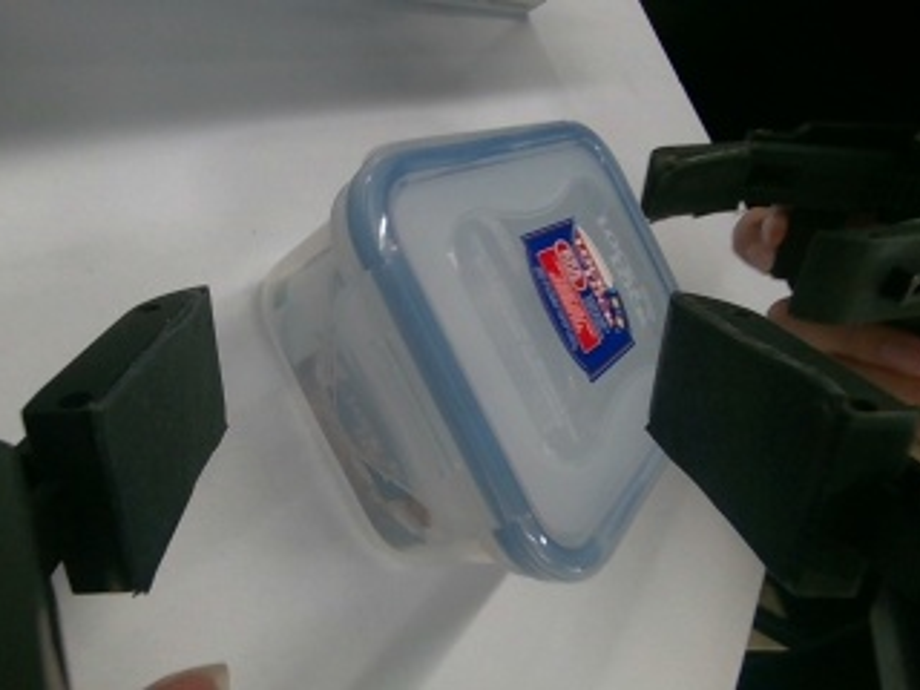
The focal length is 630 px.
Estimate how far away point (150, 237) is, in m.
0.137
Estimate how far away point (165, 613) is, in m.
0.113
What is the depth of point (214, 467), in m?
0.129
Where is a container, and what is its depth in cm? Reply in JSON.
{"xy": [478, 332], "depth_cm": 12.0}
